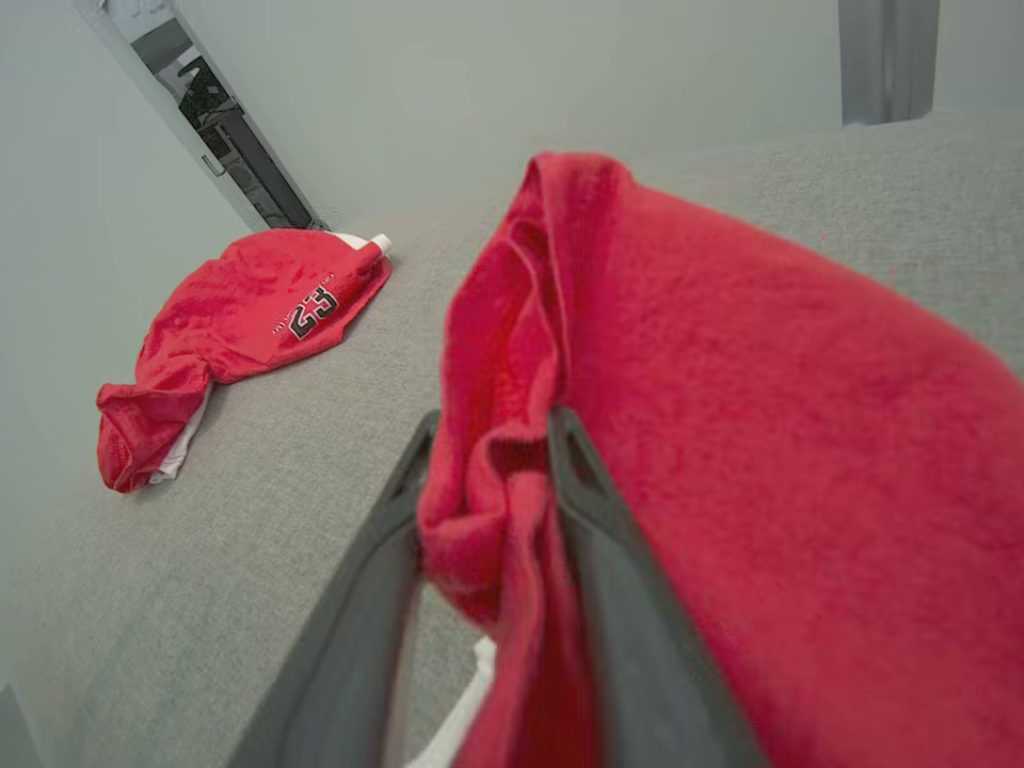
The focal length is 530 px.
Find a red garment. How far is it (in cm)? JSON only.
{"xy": [259, 310], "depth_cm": 46.3}
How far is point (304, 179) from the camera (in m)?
1.088
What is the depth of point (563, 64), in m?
0.639
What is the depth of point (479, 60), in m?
0.693
